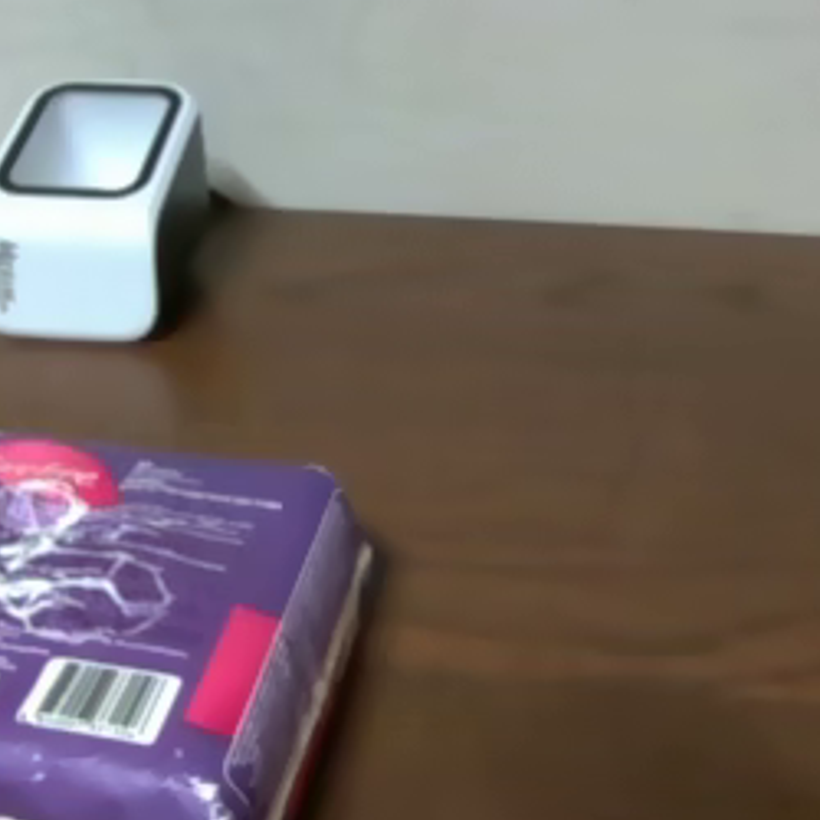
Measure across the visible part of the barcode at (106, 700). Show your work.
Physical span ≈ 3.0 cm
Endpoints: (34, 689), (167, 711)
Span in pixels = √((167 − 34)² + (711 − 689)²) = 135 px
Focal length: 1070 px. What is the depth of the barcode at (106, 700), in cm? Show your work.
Depth = focal length × physical span ÷ span in pixels = 1070 × 3.0 ÷ 135 = 23.8 cm
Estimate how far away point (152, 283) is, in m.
0.46
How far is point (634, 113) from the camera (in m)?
0.56
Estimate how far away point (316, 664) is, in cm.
27.6
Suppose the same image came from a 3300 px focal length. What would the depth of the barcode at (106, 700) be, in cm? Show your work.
Depth = focal length × physical span ÷ span in pixels = 3300 × 3.0 ÷ 135 = 73.3 cm
